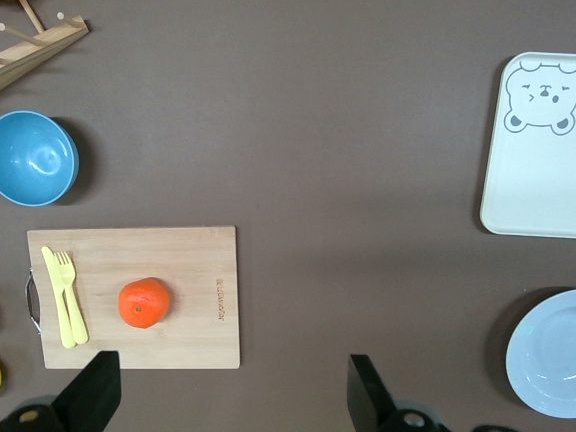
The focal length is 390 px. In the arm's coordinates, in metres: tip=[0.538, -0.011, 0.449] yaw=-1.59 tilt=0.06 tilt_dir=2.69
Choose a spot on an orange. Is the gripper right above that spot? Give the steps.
Orange: at (143, 299)
Going straight down, the gripper lands at: (259, 228)
Gap right in the image ≈ -0.170 m
Gap up in the image ≈ -0.093 m
Image right, in the arm's axes = (cos(yaw), sin(yaw)) = (cos(-1.59), sin(-1.59)) = (-0.019, -1.000)
Image up, in the arm's axes = (-sin(yaw), cos(yaw)) = (1.000, -0.019)
Move = gap right × image right + gap up × image up = -0.170 × (-0.019, -1.000) + (-0.093) × (1.000, -0.019) = (-0.090, 0.172) m
Goal = tip + move = (0.538, -0.011) + (-0.090, 0.172) = (0.448, 0.161) m
Length of the move = √((-0.090)² + 0.172²) = 0.194 m
Lined up (within 0.02 m)? 0.194 ≥ 0.02, so no
